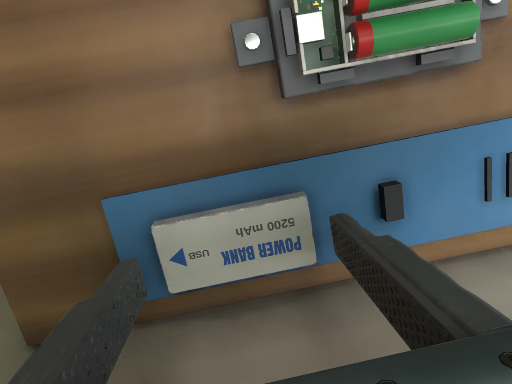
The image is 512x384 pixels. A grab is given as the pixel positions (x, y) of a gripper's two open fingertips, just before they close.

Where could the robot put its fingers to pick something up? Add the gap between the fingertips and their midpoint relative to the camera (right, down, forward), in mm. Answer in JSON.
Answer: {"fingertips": [[362, 204], [414, 194]], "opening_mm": 35, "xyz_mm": [87, 5, 232]}

